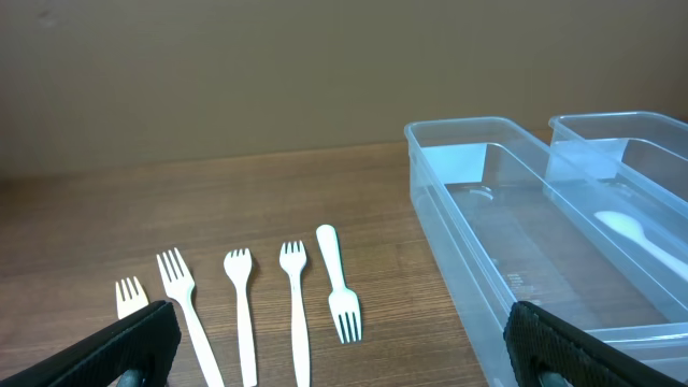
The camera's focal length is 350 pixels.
Would lining up on the white fork at [177, 281] mean heading right? Format: JSON
=> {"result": false}
Are my finger tips less than 18 centimetres off from the white spoon at [619, 221]? Format: JSON
=> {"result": false}
How far is it, along the gripper's heading, from the fingertips to the white fork at [177, 281]? In centimetres, please. Format: JSON
=> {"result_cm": 20.9}
